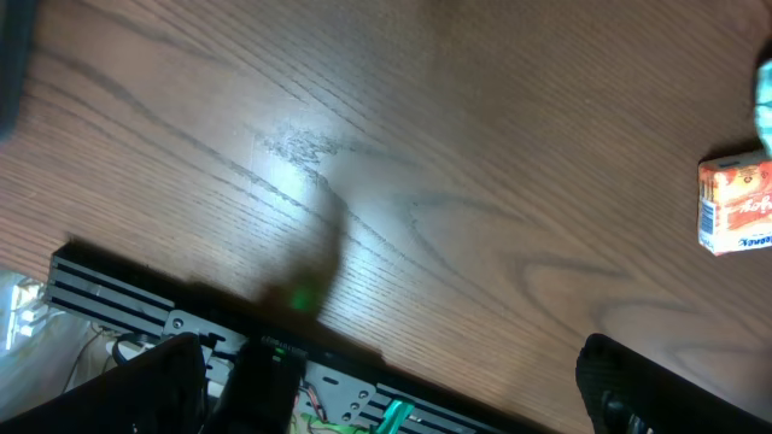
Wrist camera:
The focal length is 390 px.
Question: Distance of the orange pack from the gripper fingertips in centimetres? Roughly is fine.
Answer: 31 centimeters

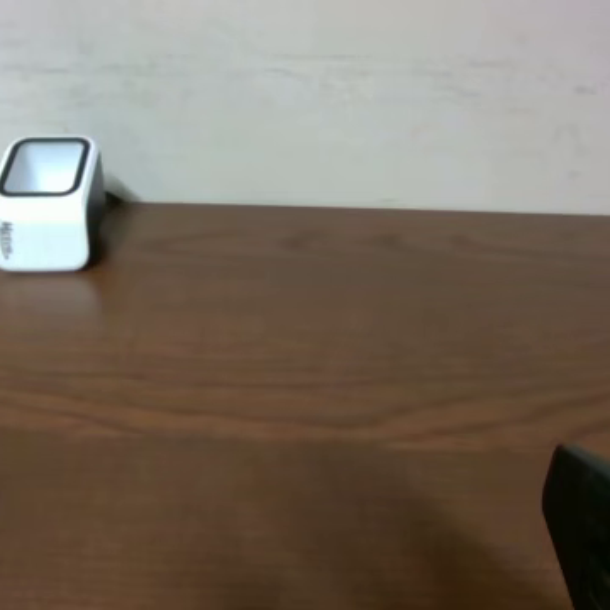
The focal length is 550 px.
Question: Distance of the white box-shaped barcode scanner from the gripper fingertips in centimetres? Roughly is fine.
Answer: 41 centimeters

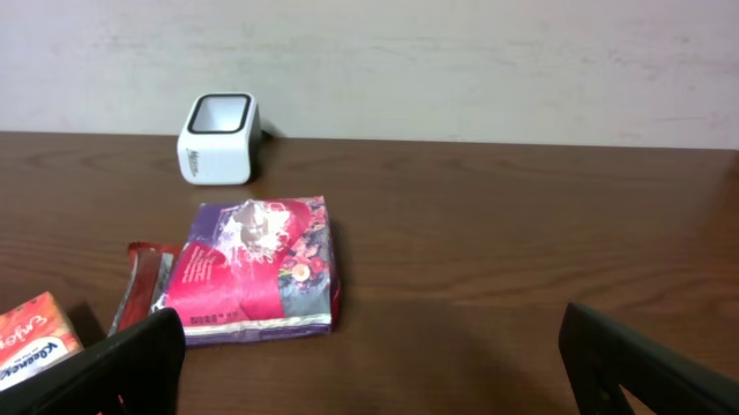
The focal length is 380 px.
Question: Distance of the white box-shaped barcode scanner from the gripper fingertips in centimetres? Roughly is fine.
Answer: 42 centimeters

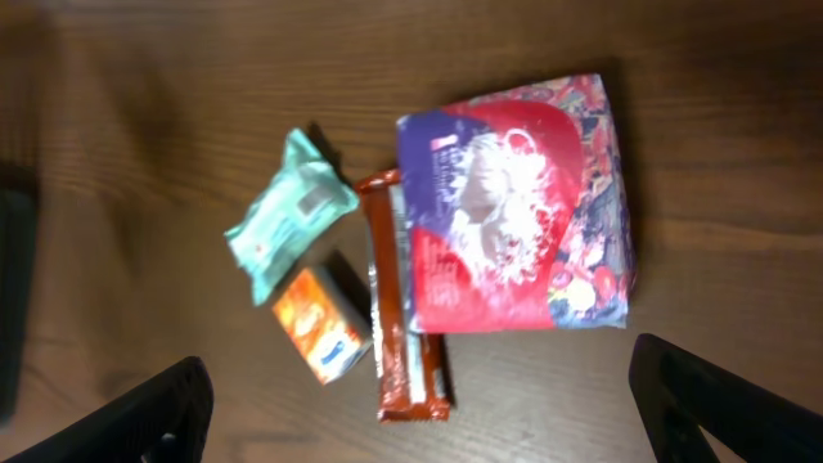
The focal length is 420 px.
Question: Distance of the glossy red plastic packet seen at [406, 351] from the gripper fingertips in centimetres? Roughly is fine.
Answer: 19 centimeters

